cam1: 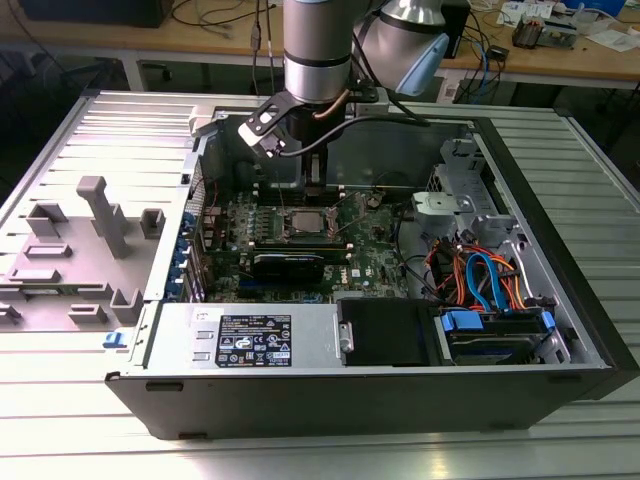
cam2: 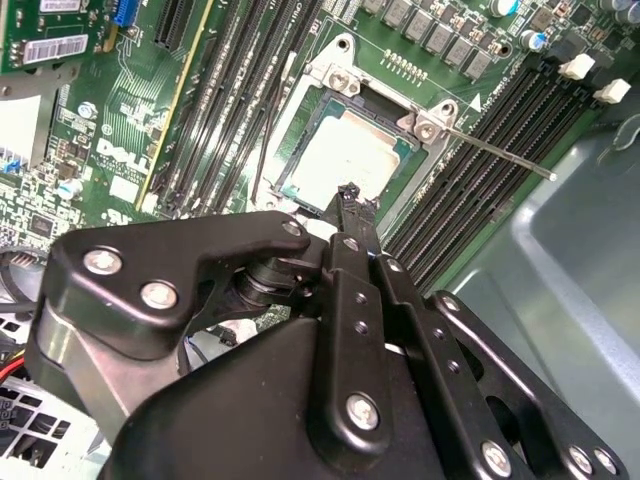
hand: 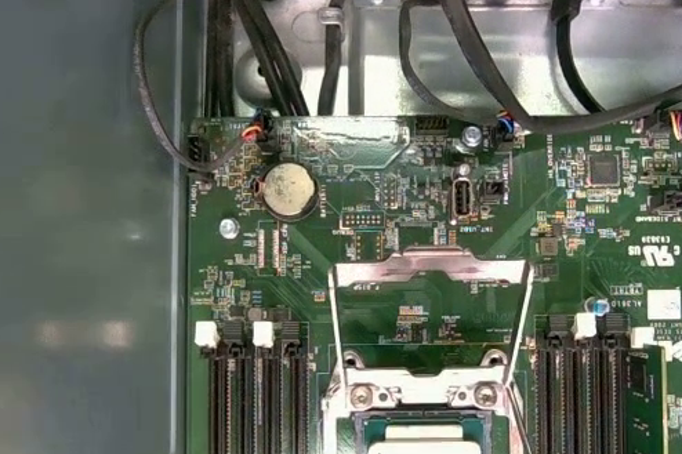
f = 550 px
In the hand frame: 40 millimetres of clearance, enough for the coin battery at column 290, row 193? Yes
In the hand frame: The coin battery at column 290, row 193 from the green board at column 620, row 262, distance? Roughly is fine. 130 millimetres
